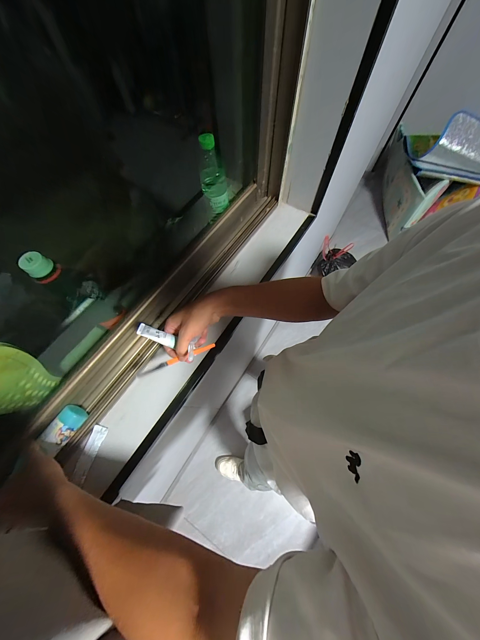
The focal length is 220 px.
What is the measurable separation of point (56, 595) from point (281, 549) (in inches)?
50.53

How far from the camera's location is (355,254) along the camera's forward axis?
2029mm

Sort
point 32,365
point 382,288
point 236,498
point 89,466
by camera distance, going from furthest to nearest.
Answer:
point 236,498 → point 89,466 → point 32,365 → point 382,288

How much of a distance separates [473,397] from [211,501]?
144.5 cm

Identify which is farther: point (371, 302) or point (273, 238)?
point (273, 238)

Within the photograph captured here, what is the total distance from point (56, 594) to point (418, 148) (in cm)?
253.3

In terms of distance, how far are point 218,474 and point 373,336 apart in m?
1.348

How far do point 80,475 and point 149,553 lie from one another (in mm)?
259

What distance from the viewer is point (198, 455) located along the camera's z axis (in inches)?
49.97

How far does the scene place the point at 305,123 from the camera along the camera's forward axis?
55.2 cm

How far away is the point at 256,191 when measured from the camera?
609 millimetres

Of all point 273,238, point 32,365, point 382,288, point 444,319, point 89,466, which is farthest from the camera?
point 273,238

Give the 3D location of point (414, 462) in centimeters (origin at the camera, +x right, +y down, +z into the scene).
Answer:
(11.2, 9.1, 14.2)

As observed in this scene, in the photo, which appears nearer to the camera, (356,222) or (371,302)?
(371,302)

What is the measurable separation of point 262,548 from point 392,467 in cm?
139.7

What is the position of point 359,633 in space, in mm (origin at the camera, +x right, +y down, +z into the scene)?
(70, 184, 131)

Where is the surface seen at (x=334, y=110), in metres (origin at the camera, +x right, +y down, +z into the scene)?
(0.263, -0.585, 0.621)

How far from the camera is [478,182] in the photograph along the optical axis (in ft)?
5.250

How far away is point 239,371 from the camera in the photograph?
126.7 centimetres

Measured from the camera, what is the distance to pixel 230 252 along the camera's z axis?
57.8 cm

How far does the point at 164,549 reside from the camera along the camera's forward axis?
0.239 metres

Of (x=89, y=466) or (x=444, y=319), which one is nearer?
(x=444, y=319)

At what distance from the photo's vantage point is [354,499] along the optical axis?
183mm
